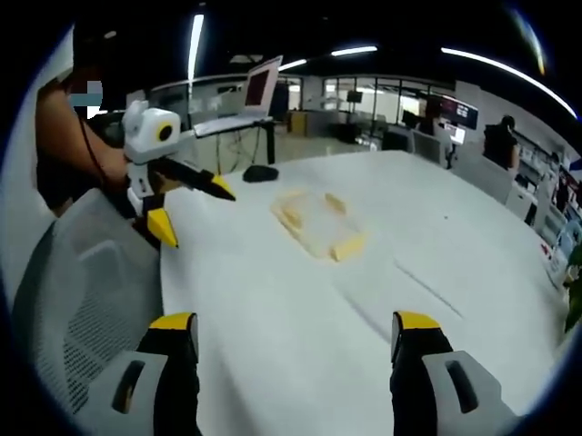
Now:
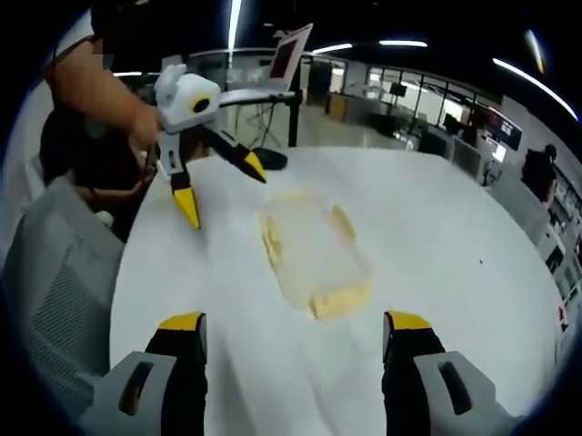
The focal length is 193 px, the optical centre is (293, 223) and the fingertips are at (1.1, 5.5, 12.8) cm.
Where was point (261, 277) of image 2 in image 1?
[289, 244]
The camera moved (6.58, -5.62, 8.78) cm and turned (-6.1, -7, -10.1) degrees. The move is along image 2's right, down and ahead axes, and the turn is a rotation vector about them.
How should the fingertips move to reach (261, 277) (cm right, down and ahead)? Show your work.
In image 1: (289, 244)
Lens distortion: small
Corrected for the turn = (289, 244) rotated by (6.1, 7, 10.1) degrees = (311, 225)
Disparity in y = 225 - 277 = -52 px
Pixels from centre = 225 - 223 = 2 px
Depth = (focal length * move down - pixels from centre * move ahead) / disparity = (193 * (-5.62) - 2 * 8.78) / (-52) = (-1084.66 - 17.56) / (-52) = -1102.22 / (-52) = 21.2 cm
Right of the camera: about -3.7 cm
Down from the camera: about 6.2 cm
Offset = (right, down, depth) - fingertips = (-3.7, 6.2, 21.2) - (1.1, 5.5, 12.8) = (-4.8, 0.7, 8.4) cm
Is that point where the fingertips would close? no
